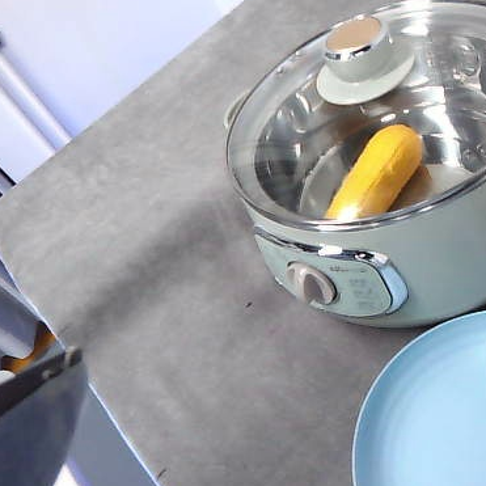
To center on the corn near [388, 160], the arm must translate right.
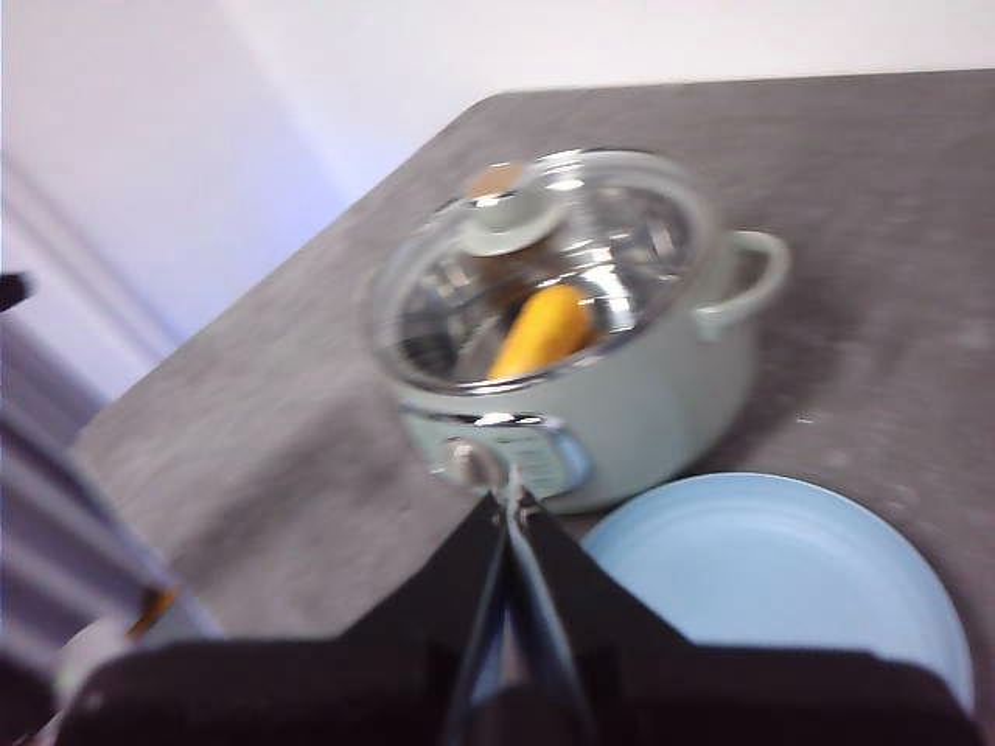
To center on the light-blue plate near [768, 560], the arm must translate right.
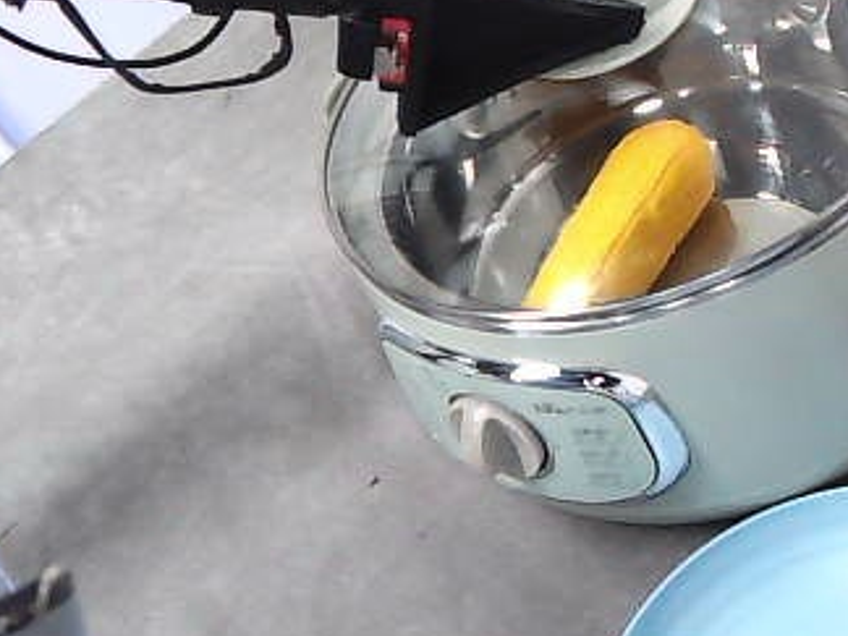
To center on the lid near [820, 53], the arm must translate right.
